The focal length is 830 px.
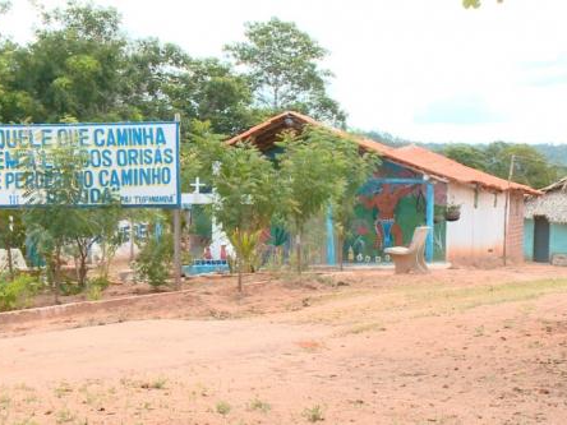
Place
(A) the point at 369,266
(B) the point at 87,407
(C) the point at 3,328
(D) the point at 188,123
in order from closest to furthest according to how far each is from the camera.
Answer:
(B) the point at 87,407 < (C) the point at 3,328 < (A) the point at 369,266 < (D) the point at 188,123

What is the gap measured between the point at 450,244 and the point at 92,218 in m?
13.1

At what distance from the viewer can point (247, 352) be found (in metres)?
8.72

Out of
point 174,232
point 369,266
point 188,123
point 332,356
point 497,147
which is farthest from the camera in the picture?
point 497,147

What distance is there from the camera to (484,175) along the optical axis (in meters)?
28.7

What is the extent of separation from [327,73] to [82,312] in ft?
83.7

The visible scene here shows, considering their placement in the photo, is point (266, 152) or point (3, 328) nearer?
point (3, 328)

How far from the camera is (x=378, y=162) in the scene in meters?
20.2

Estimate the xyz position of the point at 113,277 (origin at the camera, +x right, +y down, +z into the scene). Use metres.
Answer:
(-3.69, 1.41, 18.06)

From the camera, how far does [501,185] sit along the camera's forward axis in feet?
87.5

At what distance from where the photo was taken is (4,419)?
18.6 ft

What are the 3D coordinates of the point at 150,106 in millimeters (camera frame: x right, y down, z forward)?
(-4696, -3733, 29329)

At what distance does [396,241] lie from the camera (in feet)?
75.3

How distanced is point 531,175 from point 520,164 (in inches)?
33.9

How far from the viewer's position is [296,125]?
22014 millimetres

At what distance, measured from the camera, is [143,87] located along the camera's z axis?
30.2 metres

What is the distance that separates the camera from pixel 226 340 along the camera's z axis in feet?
31.6

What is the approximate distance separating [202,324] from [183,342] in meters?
1.48

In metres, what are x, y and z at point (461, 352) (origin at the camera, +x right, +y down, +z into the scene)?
(1.73, 1.37, 8.02)

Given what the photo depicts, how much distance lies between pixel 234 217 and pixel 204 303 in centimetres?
241

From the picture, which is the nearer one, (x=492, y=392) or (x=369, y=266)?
(x=492, y=392)

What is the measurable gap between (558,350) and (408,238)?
15209mm

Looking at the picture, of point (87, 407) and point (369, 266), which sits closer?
point (87, 407)
